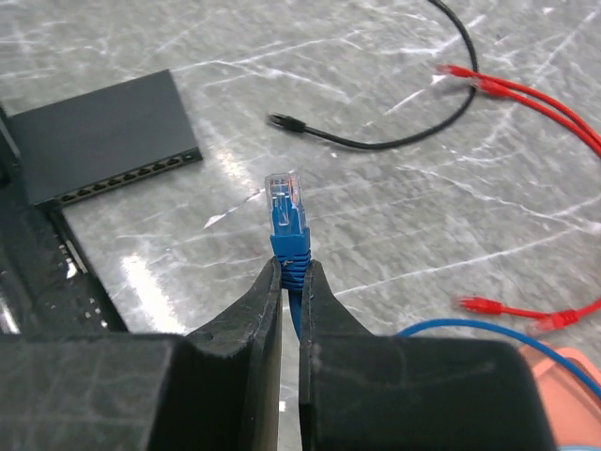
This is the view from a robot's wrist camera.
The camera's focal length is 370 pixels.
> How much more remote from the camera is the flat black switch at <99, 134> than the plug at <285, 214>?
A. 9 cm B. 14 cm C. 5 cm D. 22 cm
D.
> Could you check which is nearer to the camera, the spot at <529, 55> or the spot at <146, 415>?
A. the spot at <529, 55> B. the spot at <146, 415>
B.
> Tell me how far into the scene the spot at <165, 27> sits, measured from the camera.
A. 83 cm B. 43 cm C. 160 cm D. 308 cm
B.
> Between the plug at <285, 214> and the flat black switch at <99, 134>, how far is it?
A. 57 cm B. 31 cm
B.
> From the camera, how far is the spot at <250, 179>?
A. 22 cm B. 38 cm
B.
